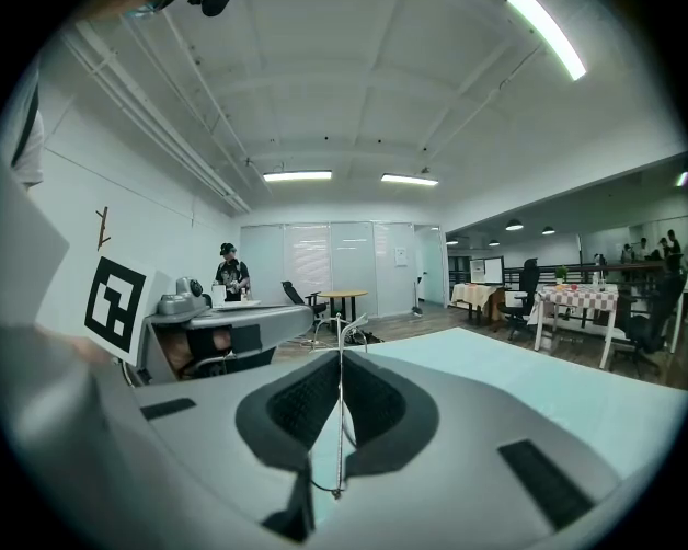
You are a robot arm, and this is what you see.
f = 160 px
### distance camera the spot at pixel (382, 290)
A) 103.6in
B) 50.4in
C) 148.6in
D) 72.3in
C

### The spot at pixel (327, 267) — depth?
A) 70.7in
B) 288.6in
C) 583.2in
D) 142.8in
D

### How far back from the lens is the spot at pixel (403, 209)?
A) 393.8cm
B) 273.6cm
A

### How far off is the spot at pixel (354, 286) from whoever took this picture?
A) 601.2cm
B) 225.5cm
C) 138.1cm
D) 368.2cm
D

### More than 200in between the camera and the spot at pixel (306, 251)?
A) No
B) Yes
A

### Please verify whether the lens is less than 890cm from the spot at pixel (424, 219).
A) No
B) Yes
B

